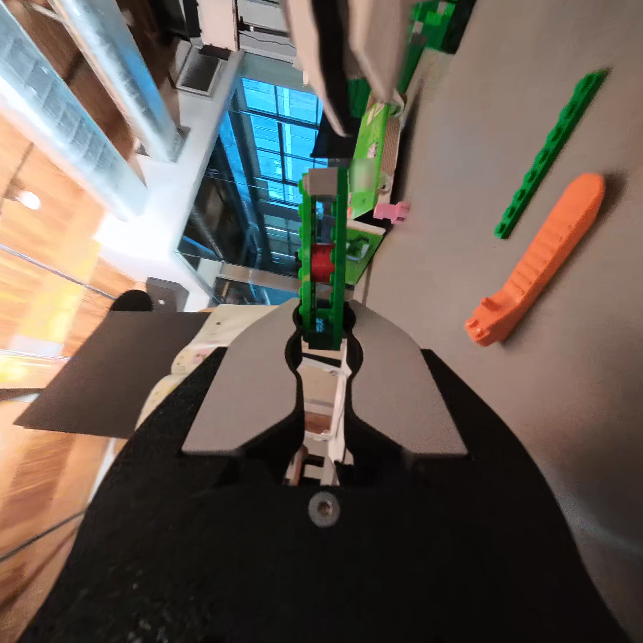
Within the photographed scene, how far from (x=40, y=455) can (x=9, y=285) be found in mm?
1936

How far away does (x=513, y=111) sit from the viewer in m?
0.16

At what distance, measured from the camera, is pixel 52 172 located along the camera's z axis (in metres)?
2.50

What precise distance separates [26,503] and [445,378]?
470.0 cm

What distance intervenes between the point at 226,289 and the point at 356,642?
4717 millimetres

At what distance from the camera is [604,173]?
94mm

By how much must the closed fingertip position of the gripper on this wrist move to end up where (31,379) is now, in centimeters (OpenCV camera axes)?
(-225.7, 46.2, 195.8)

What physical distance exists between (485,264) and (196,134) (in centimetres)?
394.2

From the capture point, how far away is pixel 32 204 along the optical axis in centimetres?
216.7

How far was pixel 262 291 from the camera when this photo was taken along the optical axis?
467.5 centimetres

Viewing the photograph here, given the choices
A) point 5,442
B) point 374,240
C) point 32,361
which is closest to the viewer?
point 374,240

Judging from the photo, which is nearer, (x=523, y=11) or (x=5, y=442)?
(x=523, y=11)

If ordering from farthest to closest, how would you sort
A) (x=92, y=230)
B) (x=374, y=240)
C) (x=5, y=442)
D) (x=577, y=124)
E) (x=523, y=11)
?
(x=92, y=230) → (x=5, y=442) → (x=374, y=240) → (x=523, y=11) → (x=577, y=124)

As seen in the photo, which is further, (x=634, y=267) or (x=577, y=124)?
(x=577, y=124)

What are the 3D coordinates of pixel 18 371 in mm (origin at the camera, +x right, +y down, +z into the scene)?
(-2241, 372, 1993)

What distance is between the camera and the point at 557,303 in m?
0.10

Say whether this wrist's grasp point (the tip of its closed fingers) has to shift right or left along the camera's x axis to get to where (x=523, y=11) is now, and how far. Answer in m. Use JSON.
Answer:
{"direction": "right", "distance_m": 0.125}

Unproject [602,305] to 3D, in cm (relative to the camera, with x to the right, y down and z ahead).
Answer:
(8.9, -0.5, 8.5)

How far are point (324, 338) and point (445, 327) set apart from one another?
4.43 inches

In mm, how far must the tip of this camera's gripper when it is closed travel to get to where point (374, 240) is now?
354

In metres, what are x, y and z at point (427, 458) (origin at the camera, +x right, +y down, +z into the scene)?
(0.024, 0.032, 0.062)

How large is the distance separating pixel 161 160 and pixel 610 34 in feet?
12.46

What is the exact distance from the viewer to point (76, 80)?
252.4 centimetres

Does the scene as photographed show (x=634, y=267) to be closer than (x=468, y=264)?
Yes

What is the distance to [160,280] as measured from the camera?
142.87 inches

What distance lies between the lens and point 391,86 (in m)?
0.12

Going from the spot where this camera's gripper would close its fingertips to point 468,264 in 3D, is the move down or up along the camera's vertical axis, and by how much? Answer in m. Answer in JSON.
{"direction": "up", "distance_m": 0.027}
